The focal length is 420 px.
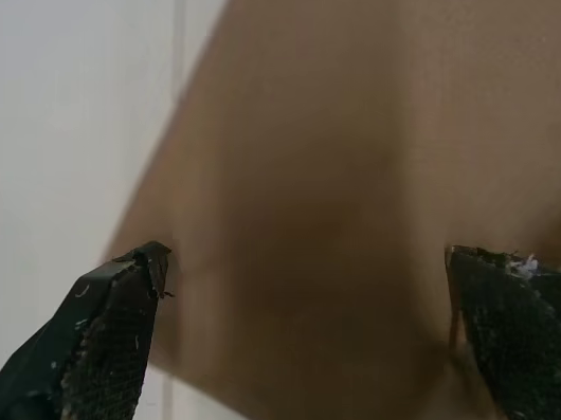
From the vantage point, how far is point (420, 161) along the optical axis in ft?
0.346

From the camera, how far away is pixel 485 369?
0.085 m

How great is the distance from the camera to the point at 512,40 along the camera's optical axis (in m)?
0.101

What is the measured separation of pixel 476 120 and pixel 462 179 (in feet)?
0.049

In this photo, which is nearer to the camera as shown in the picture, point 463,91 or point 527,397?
point 527,397

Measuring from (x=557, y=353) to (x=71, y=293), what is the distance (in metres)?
0.081

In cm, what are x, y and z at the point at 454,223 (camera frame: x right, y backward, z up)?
(4.2, -10.2, -0.3)

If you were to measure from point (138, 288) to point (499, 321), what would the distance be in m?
0.071

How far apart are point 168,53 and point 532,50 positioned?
0.176 metres

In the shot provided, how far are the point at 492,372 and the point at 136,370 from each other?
2.79 inches

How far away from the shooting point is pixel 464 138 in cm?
10.4

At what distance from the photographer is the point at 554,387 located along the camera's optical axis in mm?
65

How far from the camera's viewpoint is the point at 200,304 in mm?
108

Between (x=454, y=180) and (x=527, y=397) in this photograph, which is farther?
(x=454, y=180)

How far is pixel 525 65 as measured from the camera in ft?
0.329

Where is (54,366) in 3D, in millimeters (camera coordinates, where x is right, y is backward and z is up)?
(-33, -58, -23)

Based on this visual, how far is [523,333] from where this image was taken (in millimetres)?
72

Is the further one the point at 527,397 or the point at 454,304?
the point at 454,304

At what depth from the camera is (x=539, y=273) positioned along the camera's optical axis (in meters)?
0.074

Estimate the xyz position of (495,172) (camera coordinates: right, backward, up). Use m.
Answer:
(0.052, -0.102, 0.009)

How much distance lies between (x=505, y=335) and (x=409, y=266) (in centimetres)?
3.0
